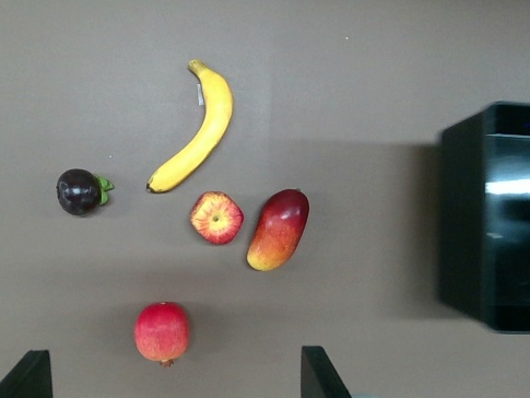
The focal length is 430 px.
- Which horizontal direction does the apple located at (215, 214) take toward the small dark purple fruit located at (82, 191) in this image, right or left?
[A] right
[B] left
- B
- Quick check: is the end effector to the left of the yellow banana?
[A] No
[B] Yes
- A
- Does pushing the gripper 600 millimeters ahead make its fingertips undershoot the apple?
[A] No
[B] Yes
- A
